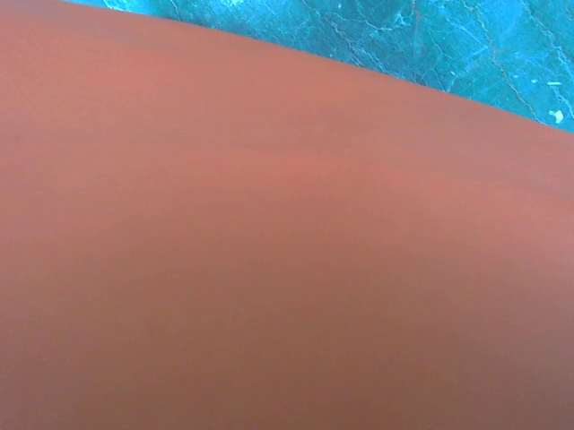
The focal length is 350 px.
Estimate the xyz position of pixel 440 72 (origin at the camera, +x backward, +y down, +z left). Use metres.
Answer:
(-0.233, -0.096, -0.104)

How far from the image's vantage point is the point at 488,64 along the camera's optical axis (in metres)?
0.229

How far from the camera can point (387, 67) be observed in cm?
23.5

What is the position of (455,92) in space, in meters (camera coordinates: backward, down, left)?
(-0.237, -0.084, -0.116)

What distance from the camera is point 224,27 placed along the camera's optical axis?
0.757 feet

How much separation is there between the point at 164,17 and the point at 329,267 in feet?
0.702

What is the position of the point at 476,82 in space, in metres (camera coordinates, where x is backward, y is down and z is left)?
(-0.234, -0.090, -0.129)

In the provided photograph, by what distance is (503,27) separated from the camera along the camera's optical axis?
22.0 cm

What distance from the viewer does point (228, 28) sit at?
231mm

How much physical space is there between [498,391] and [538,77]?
0.888ft

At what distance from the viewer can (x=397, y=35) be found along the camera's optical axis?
0.226 m

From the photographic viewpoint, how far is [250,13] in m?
0.227

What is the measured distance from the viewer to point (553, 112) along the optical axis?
23.8 cm

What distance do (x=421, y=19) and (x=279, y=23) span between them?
9.1 centimetres

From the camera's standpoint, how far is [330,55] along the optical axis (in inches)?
9.23
